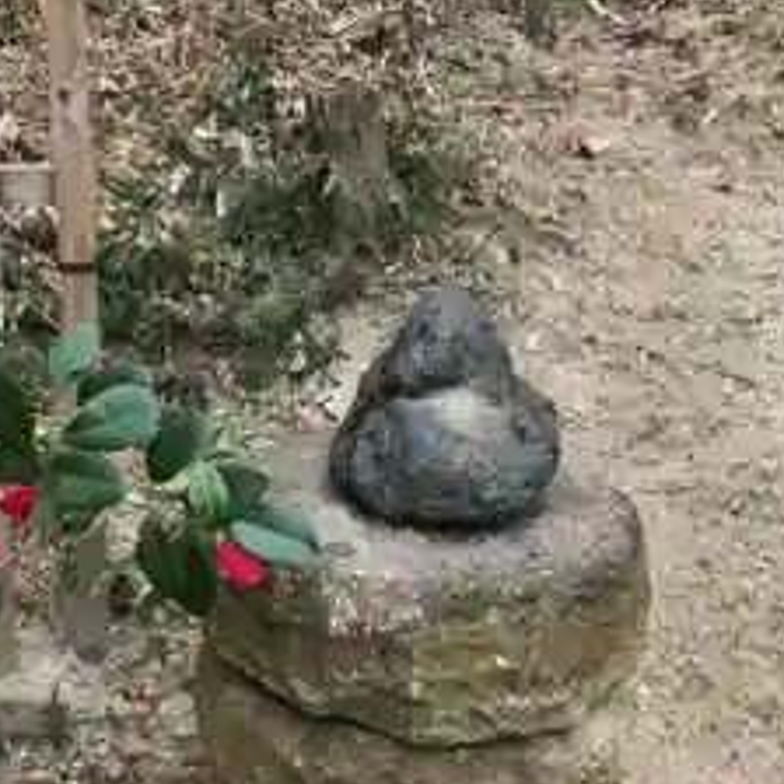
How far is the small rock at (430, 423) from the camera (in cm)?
243.8
